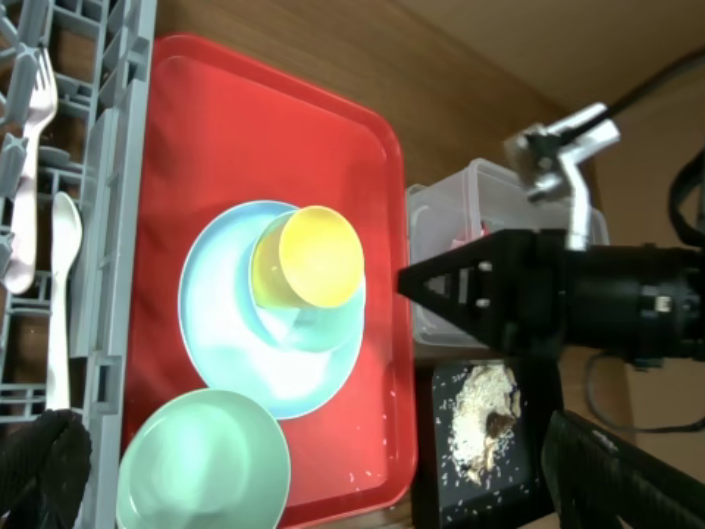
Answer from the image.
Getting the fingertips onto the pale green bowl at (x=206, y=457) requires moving 3 inches to the left, 8 inches down and 7 inches forward.
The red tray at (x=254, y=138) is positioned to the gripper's left.
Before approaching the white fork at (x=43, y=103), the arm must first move 7 inches to the left and 1 inch up.
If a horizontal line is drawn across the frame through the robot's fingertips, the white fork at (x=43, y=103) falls above it.
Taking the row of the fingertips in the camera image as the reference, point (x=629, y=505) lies below it.
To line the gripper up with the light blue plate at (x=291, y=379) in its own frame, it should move 1 inch to the left and 8 inches down.
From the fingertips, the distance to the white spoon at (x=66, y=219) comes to 11 inches.
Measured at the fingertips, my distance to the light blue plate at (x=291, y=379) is 13 inches.
